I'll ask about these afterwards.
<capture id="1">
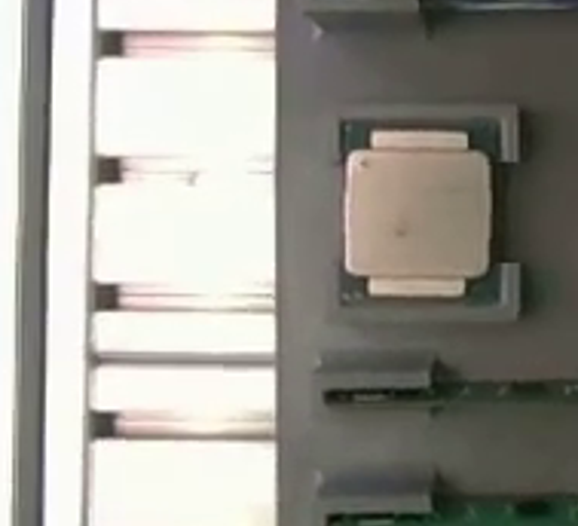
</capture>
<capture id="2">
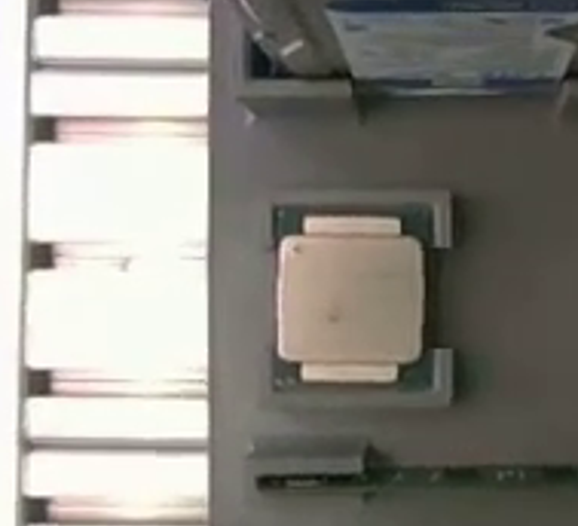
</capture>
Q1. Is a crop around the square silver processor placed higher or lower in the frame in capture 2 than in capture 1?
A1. Lower.

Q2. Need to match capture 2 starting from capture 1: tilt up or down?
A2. Up.

